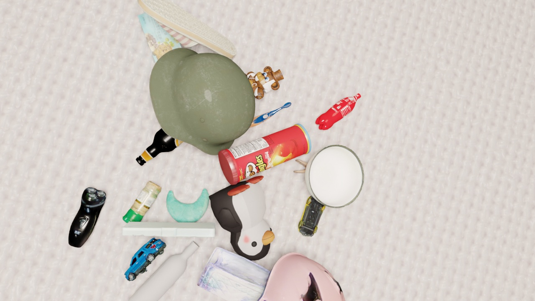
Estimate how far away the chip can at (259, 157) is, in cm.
92.8
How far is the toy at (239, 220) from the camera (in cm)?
91.3
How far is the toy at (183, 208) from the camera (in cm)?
93.9
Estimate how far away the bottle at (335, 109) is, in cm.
100.4
